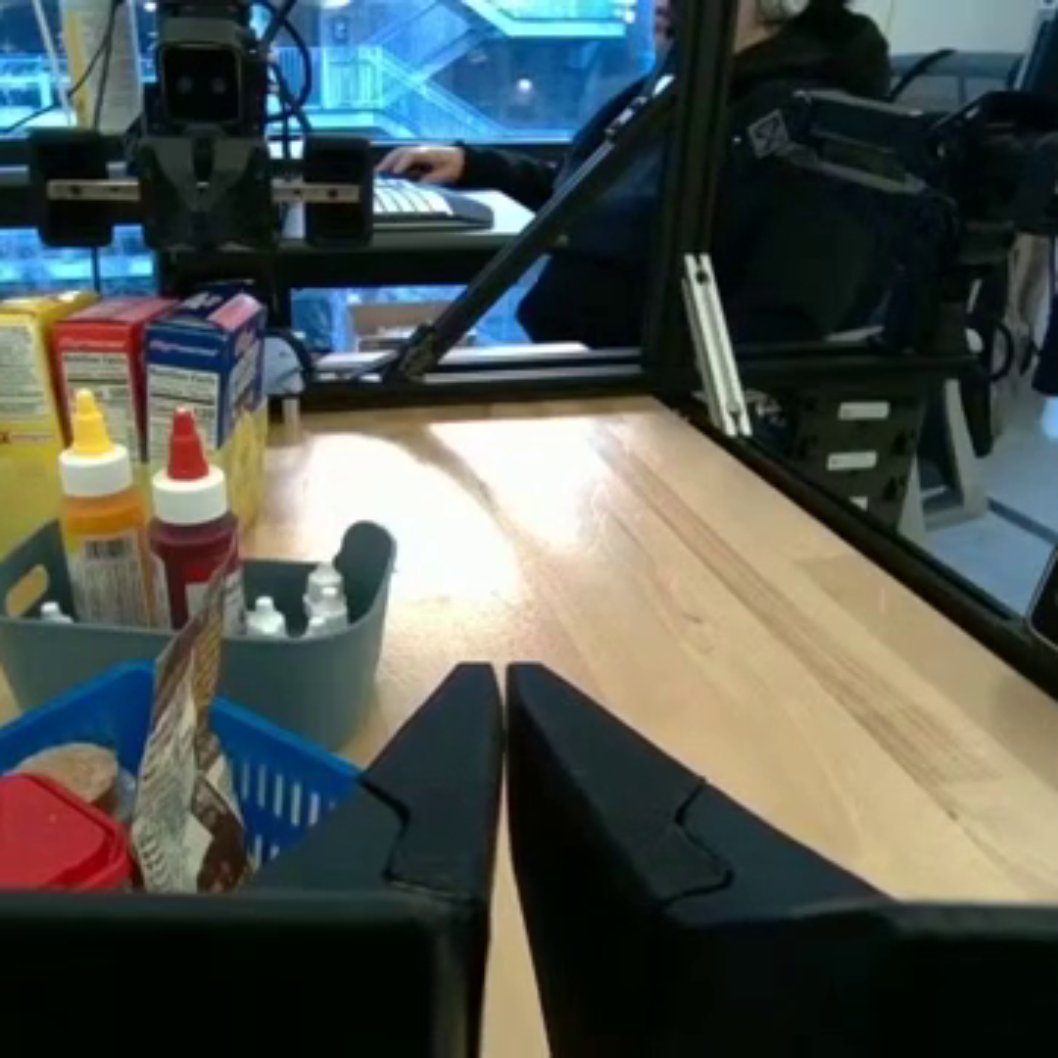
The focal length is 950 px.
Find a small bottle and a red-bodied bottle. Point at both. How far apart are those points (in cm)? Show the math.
Small bottle: at (107, 545), depth ≈ 38.4 cm
Red-bodied bottle: at (198, 527), depth ≈ 35.5 cm
Offset across the image ≈ 4.4 cm
Depth offset = 38.4 − 35.5 = 2.9 cm
Straight-line distance = √(offset across the image² + depth offset²) = √(4.4² + 2.9²) = 5.3 cm
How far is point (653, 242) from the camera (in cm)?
75.1
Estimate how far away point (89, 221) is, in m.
0.531
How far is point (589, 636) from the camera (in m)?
0.443
